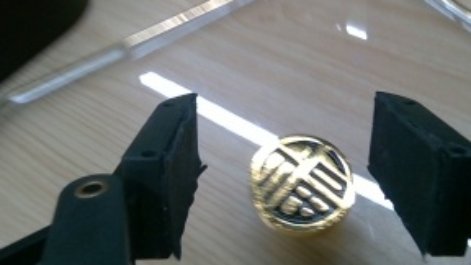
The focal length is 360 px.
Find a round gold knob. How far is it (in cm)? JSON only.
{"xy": [305, 195], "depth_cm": 10.9}
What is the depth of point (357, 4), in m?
0.200
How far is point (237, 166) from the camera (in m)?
0.149
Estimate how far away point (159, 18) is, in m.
0.213
